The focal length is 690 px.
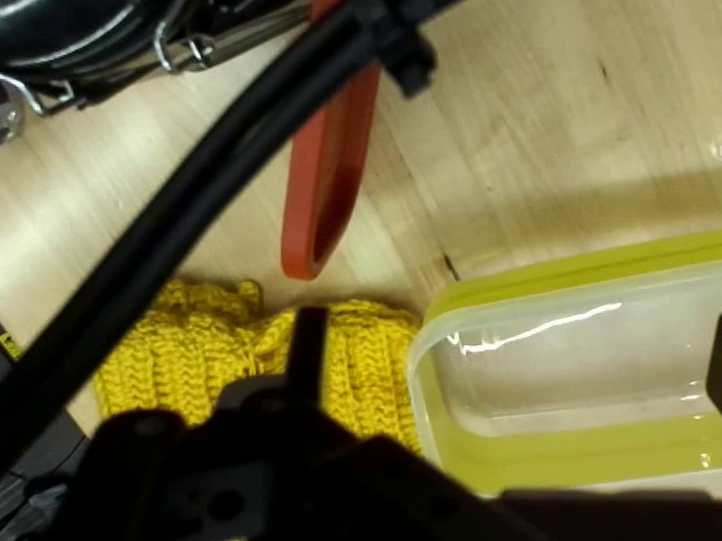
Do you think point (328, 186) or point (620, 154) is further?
point (620, 154)

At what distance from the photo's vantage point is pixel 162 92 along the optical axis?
35.8 cm

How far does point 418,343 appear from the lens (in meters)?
0.318

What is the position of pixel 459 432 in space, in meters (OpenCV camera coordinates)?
(0.056, 0.092, 0.391)

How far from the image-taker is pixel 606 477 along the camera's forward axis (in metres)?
0.352

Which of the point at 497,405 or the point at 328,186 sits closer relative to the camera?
the point at 328,186

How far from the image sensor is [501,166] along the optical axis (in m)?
0.348

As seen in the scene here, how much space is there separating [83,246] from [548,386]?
274 mm

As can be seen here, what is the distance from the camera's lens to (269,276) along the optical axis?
1.276 ft

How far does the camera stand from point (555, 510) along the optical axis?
3.61 inches

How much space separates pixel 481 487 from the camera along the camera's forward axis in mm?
365

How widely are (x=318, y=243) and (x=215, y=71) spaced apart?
0.128 meters

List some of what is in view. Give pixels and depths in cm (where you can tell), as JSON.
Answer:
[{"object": "lid", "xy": [330, 181]}, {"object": "uncovered yellow lunch box", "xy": [605, 372], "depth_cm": 38.3}]

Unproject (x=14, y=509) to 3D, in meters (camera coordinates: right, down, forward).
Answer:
(-0.787, 0.545, 1.631)

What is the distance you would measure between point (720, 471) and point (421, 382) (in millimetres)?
155

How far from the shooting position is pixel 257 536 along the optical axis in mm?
117

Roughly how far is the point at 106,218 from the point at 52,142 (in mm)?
48

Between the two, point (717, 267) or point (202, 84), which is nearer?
point (717, 267)
